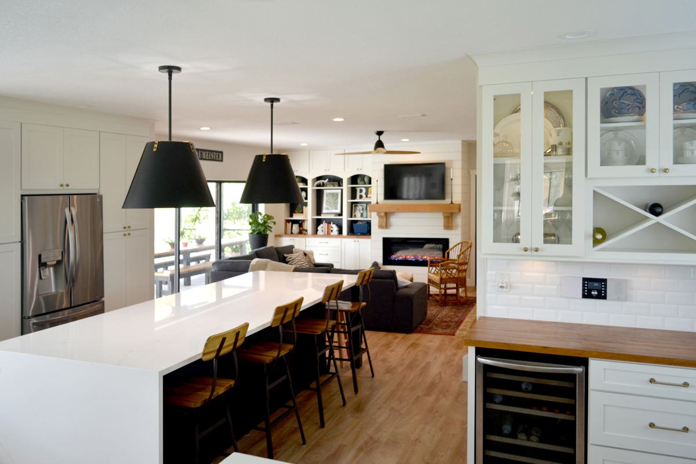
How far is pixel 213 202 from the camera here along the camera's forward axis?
133 inches

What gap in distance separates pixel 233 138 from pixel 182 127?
1385 millimetres

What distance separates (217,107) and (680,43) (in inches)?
153

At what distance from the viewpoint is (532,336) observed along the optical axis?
10.0 feet

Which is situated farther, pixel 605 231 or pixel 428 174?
pixel 428 174

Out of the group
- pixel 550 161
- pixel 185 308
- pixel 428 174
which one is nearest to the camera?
pixel 550 161

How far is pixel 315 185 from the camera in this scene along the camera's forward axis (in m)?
10.9

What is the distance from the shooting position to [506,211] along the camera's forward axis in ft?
10.9

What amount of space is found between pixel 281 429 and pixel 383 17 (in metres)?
2.96

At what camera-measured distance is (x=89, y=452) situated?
268 cm

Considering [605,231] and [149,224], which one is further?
[149,224]

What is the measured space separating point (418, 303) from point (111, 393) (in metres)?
4.86

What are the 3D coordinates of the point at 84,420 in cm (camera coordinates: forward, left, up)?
(268, 131, -94)

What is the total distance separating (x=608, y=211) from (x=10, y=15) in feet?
11.5

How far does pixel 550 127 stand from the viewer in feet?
10.5

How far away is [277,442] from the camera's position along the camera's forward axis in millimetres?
3801

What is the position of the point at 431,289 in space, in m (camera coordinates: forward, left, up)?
(9.73, -1.52, -1.03)

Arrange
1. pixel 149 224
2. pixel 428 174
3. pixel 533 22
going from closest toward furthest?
pixel 533 22 < pixel 149 224 < pixel 428 174

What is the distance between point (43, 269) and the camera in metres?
5.11

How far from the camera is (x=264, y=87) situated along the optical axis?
14.2 ft

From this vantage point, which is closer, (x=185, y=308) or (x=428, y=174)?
(x=185, y=308)

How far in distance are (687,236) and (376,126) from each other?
443 centimetres

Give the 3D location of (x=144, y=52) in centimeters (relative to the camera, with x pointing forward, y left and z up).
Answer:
(326, 123, 109)
